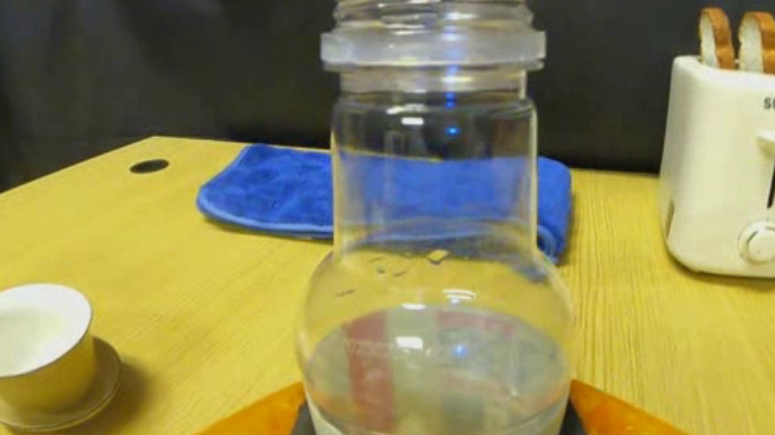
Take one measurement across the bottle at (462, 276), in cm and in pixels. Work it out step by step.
Real size ≈ 5.2 cm
Endpoints: (313, 273), (559, 279)
Apparent size = √((559 - 313)² + (279 - 273)²) = 246 px
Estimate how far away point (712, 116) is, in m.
0.287
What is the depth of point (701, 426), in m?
0.190
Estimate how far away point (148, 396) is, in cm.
21.0
